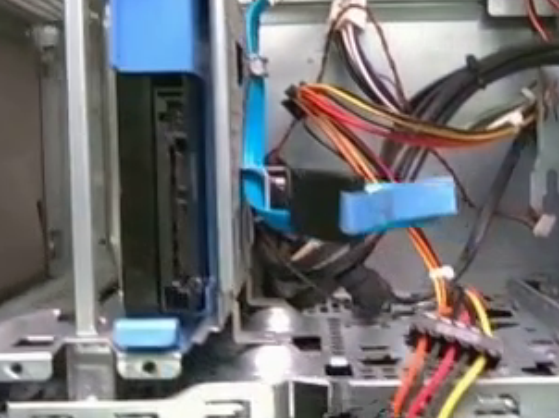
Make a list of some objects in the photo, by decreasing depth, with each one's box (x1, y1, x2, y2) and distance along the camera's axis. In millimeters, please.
blue plastic latch: [113, 318, 180, 351], 190 mm
blue plastic latch: [339, 176, 457, 237], 149 mm

